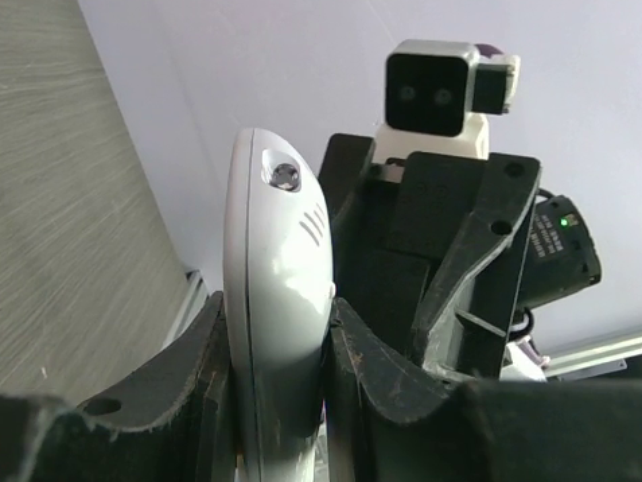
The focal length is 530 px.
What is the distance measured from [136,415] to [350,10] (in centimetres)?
65.5

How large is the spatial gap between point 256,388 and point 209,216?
0.645 meters

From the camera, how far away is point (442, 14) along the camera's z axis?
2.138ft

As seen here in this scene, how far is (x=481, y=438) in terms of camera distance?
0.035 m

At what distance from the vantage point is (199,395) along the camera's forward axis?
7.9 centimetres

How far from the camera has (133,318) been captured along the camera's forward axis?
516mm

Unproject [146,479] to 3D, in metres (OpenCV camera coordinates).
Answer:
(-0.017, 0.023, 0.050)

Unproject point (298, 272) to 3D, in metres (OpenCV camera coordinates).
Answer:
(-0.004, 0.005, 0.091)

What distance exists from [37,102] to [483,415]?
49.9 cm

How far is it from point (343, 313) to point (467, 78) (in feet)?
0.554

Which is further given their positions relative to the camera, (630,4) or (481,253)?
(630,4)

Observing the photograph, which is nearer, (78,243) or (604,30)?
(78,243)

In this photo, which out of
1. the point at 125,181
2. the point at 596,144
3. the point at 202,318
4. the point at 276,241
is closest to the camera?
the point at 276,241

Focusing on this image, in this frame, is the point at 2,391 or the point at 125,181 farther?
the point at 125,181

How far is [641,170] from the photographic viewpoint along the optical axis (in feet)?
2.428

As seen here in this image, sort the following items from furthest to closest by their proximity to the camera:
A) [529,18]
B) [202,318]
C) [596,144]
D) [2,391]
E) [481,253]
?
[596,144], [529,18], [2,391], [481,253], [202,318]

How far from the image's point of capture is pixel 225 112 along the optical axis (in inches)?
26.58

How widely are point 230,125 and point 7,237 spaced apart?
14.70 inches

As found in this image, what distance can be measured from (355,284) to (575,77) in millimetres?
590

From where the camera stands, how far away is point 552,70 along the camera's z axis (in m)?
0.684

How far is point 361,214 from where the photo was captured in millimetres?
255

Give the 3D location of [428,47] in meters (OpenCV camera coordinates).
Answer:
(0.052, -0.093, 0.257)

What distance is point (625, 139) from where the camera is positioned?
72.3cm
